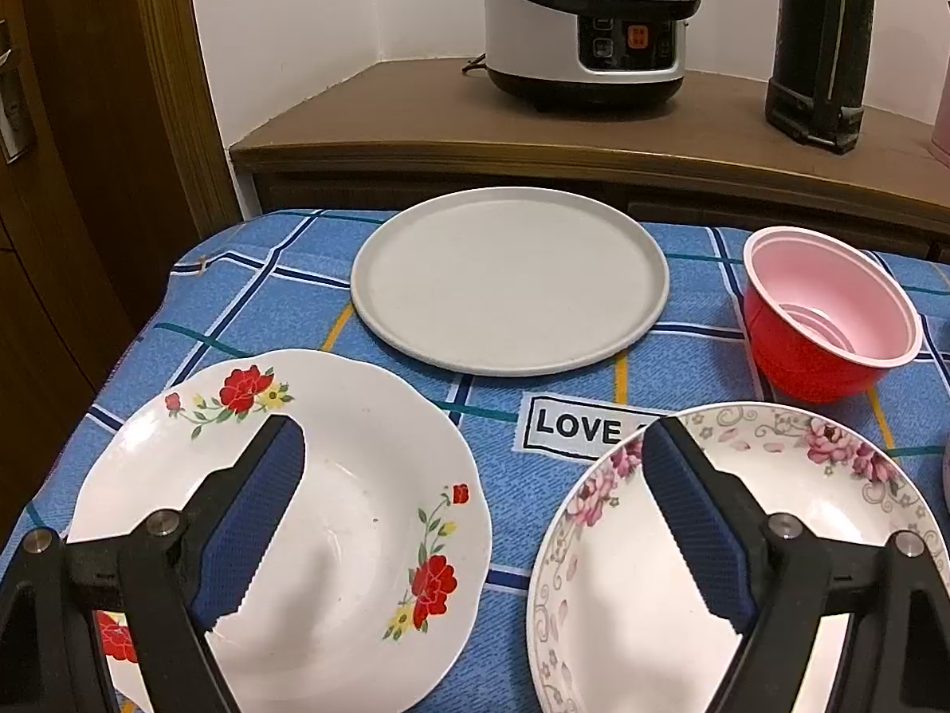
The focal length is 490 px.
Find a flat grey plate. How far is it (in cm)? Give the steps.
Position in the image: (510, 277)
Opposite edges: (350, 282), (669, 282)
Apparent size = 669 - 350 = 319 px
Real size: about 20.0 cm
Depth = focal length * real size / apparent size = 490 * 20.0 / 319 = 30.7 cm
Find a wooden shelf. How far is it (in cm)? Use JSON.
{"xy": [625, 137], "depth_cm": 39.1}
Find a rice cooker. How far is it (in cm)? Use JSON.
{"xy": [586, 9], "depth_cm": 35.9}
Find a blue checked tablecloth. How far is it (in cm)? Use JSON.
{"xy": [497, 679], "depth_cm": 12.8}
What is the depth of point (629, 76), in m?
0.394
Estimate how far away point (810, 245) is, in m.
0.244
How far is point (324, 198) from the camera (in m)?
0.453
